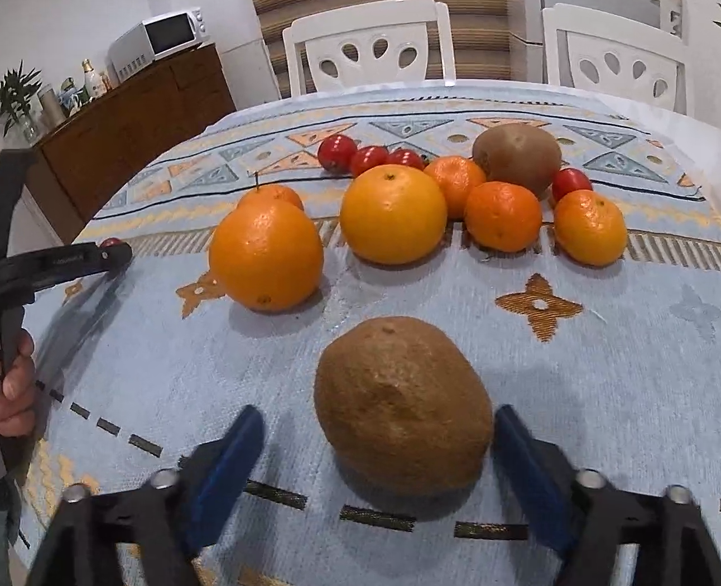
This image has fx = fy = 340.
farther target (pixel [166, 59], pixel [395, 334]):
Pixel [166, 59].
farther object (pixel [200, 102] | the brown kiwi at [402, 412]):
Pixel [200, 102].
the brown kiwi at [402, 412] to pixel [643, 253] dist:
184 mm.
pixel [505, 293] camera range:
159 mm.
farthest of pixel [422, 419] and pixel [207, 352]:
Pixel [207, 352].
range to pixel [643, 253]:
156 mm.
